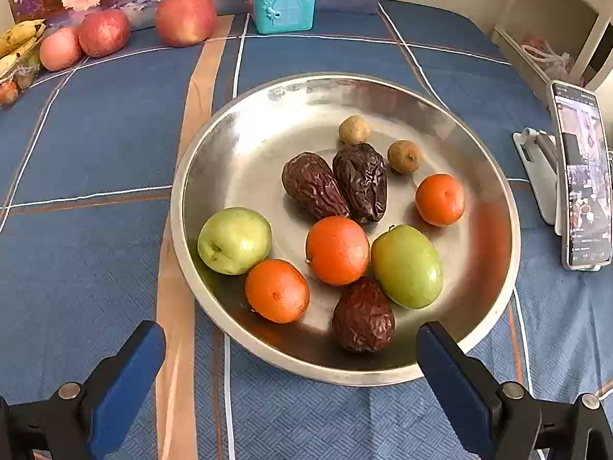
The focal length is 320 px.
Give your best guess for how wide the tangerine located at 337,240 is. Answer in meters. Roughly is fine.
0.03 m
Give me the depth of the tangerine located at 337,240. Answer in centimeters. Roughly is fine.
17 cm
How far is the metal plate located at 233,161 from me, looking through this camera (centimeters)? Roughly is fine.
22 cm
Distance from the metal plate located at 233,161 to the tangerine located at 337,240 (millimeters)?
105 mm
